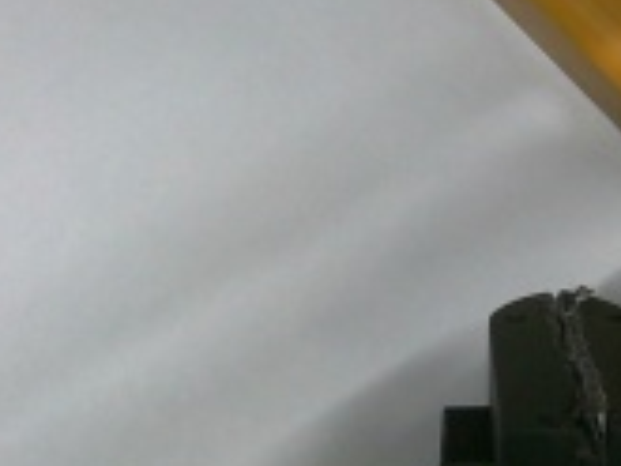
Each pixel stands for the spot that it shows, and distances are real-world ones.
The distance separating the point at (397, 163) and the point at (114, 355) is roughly 6.0 cm.
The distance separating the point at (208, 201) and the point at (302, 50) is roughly 3.7 cm.
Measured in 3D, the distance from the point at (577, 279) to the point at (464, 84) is 4.6 cm.
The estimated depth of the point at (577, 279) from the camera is 13.6 cm.
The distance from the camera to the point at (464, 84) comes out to 15.9 cm.
